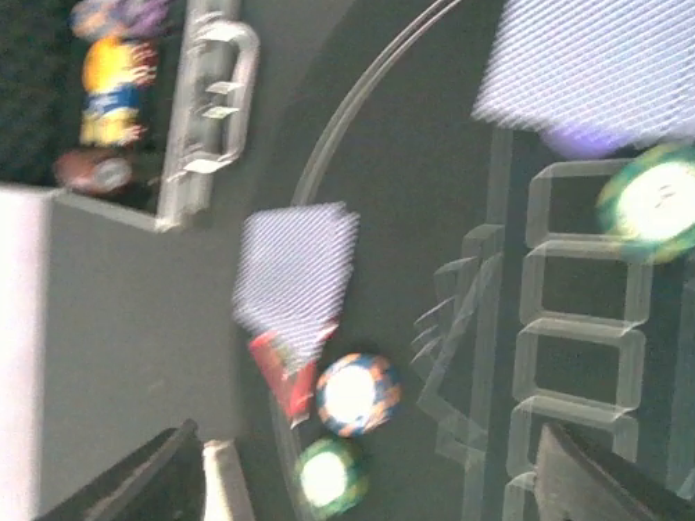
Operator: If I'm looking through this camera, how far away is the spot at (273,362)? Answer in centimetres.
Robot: 34.9
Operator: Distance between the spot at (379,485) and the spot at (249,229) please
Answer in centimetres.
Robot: 19.3
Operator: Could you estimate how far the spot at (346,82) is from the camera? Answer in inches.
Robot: 13.1
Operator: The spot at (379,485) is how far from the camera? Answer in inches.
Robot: 11.9
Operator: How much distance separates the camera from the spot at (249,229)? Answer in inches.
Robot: 15.3
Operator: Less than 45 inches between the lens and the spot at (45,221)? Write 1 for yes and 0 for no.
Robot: 1
